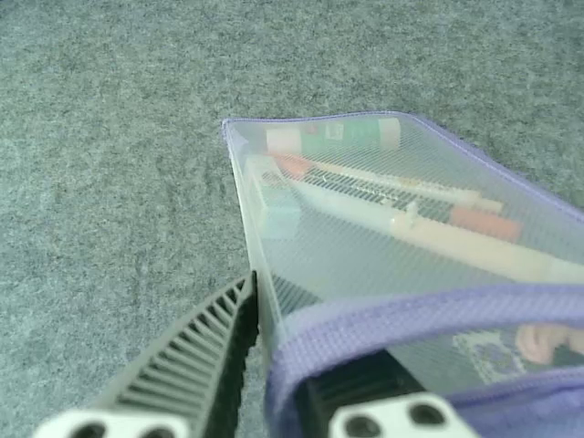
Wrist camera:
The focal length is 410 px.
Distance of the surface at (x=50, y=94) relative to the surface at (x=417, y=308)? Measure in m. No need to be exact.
0.30 m
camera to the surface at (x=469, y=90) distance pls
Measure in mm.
288 mm
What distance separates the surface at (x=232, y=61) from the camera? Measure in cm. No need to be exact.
30 cm
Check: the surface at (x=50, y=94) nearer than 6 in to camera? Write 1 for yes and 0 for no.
0
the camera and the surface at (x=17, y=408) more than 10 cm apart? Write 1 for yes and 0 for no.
1
